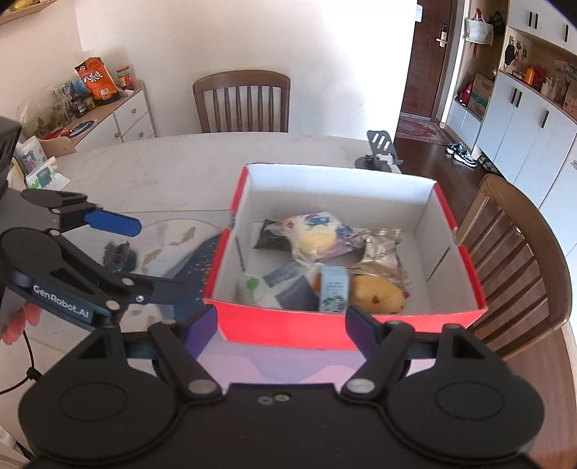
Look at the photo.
Input: Tell me the distance between the camera and the bagged yellow toy located at <314, 237>. Tell me briefly.
Output: Somewhere near 317 mm.
Input: how far apart the light blue carton located at <333, 288> and the silver foil packet located at <378, 252>
Tell me briefly.
Output: Estimated: 86 mm.
Input: Which is farther away in this picture, the light blue carton located at <333, 288> or the silver foil packet located at <378, 252>? Tell me briefly.
Output: The silver foil packet is the more distant one.
Input: So how far away from us is the yellow plush toy located at <375, 298> in this picture? Tell me briefly.
Output: I'd estimate 279 mm.
Input: The phone stand located at <378, 151> is how far from the camera? Tell me briefly.
Output: Approximately 460 mm.
Input: hey which is further back, pixel <422, 229> or the pale table located at <162, 170>
Answer in a sentence.
Output: The pale table located at <162, 170> is the more distant one.
Input: Please determine whether pixel <495, 140> is closer to the camera than pixel <249, 198>. Write 1 for yes and 0 for no.
Output: 0
Input: Along the viewing direction, how far away is pixel <263, 224>? Tell me briefly.
Output: 382 mm.
